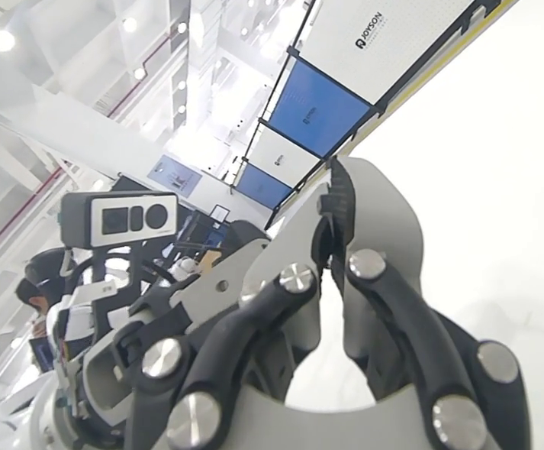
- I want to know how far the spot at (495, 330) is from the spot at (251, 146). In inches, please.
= 173.3
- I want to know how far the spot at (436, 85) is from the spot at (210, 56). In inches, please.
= 285.4
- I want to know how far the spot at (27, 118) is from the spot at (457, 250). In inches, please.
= 259.6
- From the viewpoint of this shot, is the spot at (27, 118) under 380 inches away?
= Yes.
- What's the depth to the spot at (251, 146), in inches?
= 175.0
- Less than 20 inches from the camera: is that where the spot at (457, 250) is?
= Yes.
